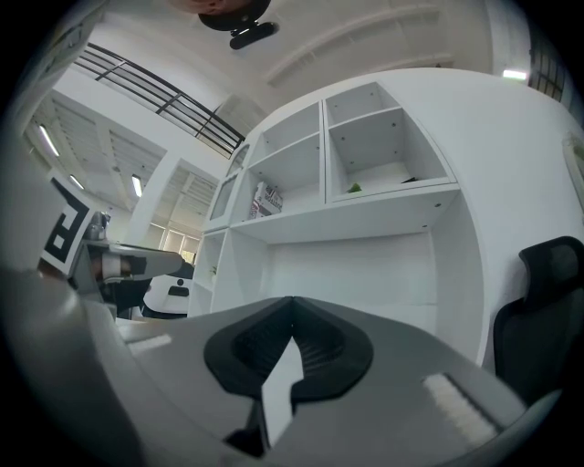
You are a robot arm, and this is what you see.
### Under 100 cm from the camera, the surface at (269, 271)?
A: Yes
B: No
A: Yes

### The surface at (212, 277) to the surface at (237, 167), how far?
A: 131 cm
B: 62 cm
B: 62 cm

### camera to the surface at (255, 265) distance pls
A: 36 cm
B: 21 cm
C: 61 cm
C: 61 cm

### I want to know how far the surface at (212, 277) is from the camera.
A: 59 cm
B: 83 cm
A: 59 cm

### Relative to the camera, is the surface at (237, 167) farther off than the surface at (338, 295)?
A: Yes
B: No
A: Yes

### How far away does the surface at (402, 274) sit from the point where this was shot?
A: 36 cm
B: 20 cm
A: 36 cm

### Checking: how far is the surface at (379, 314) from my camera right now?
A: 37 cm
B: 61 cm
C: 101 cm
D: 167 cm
A: 37 cm

